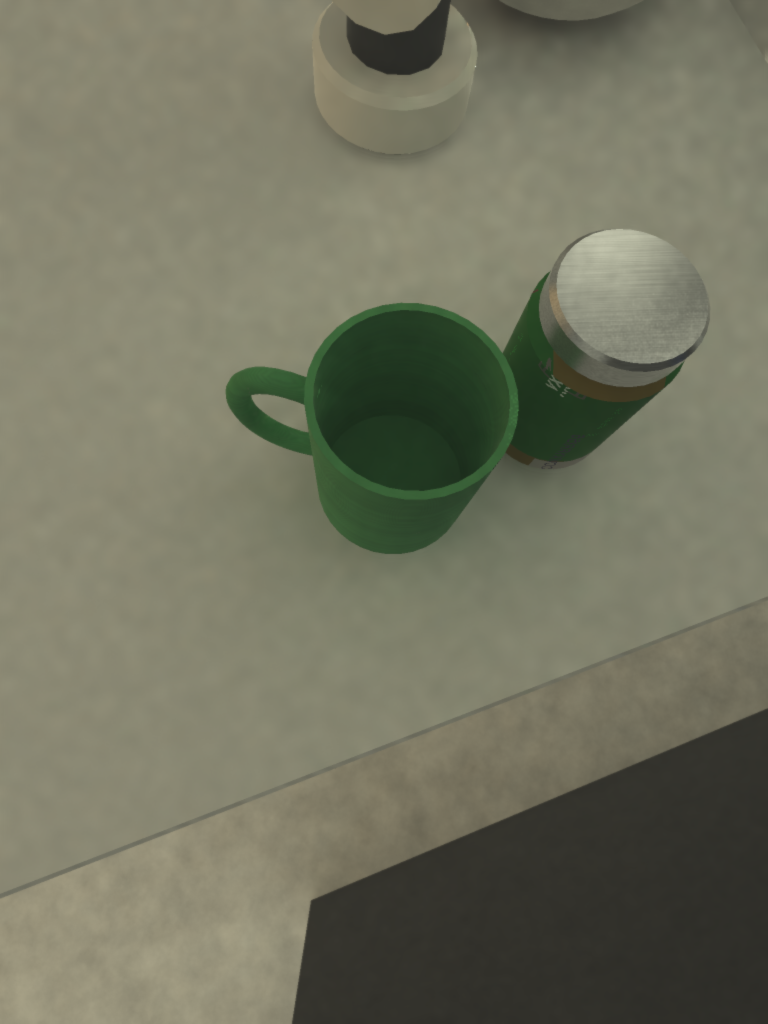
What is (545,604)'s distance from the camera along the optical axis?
0.274 meters

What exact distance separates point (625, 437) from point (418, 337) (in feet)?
0.457

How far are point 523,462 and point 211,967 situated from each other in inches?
45.45

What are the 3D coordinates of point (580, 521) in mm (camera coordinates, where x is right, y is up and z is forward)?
(97, -5, 286)

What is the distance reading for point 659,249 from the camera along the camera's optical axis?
0.209 m

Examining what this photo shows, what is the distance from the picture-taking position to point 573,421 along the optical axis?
0.233 m

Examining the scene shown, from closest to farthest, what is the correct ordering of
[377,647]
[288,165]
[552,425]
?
1. [552,425]
2. [377,647]
3. [288,165]

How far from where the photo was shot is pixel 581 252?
206 millimetres

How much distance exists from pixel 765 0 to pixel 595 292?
34.1 centimetres

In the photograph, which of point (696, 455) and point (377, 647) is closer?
point (377, 647)

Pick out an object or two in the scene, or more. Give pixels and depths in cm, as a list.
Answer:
- jar (601,342): 19.7 cm

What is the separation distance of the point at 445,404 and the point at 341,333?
0.074 m

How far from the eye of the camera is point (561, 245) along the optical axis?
0.329 metres

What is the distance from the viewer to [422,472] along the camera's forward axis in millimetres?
283

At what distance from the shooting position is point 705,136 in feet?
1.170

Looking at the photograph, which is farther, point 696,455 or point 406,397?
point 696,455

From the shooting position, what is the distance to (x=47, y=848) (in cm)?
23.5

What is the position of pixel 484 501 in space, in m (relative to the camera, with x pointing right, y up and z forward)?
(0.050, 0.005, 0.286)
